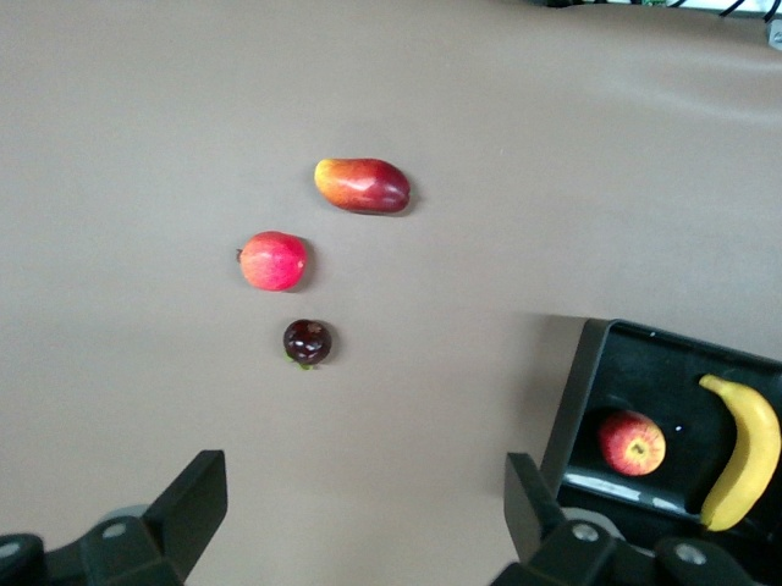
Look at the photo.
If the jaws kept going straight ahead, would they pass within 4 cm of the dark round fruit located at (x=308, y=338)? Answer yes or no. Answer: No
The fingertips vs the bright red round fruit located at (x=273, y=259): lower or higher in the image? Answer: The fingertips are lower in the image.
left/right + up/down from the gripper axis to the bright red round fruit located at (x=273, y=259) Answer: The gripper should go 13.7 cm left and 7.3 cm up.
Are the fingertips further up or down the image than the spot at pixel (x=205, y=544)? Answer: The fingertips are further up in the image.
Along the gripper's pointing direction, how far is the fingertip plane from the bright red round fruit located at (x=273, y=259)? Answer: Around 41.1 cm forward.
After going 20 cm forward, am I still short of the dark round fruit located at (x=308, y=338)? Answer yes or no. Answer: Yes
